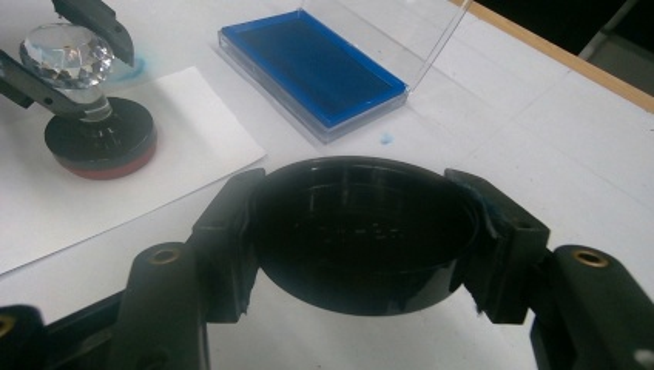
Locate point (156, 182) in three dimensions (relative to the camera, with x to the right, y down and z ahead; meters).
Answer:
(-0.094, -0.001, 0.185)

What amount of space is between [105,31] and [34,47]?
0.03 m

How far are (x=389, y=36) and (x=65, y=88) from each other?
284mm

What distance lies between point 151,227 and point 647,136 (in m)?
0.41

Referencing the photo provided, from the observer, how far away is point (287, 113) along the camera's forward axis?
23.9cm

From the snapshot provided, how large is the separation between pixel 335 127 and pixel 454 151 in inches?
3.61

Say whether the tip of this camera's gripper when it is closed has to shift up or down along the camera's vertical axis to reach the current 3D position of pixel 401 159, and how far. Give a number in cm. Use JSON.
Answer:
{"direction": "up", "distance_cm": 2.4}

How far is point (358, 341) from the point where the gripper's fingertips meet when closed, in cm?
7.6

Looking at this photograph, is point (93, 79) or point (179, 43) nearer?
point (93, 79)

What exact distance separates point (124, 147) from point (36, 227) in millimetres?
54

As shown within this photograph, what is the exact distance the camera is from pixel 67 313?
0.14m

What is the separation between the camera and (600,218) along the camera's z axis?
0.745ft

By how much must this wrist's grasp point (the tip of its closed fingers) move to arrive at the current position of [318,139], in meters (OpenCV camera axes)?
(-0.014, -0.037, 0.115)

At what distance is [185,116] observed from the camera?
0.22 meters

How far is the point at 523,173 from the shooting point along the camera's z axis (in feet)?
0.79

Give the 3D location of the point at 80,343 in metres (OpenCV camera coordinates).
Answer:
(-0.044, 0.029, 0.060)

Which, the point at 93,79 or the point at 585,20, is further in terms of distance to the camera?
the point at 585,20

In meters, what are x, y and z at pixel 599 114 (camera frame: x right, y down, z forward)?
(0.256, -0.066, 0.312)

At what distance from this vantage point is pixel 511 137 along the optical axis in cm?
26.7

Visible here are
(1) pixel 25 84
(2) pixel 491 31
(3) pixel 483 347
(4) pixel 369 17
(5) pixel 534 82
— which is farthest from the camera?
(2) pixel 491 31

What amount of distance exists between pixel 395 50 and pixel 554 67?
0.18 meters

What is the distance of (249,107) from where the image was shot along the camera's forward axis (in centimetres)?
23.7

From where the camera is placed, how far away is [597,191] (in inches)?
9.57

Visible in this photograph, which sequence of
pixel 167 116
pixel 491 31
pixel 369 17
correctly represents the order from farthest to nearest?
pixel 491 31 → pixel 369 17 → pixel 167 116

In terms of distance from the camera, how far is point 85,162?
0.17 m

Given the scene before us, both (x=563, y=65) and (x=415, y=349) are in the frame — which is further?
(x=563, y=65)

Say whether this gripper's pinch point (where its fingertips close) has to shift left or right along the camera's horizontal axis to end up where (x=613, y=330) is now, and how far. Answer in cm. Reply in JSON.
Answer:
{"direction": "right", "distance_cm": 3.4}
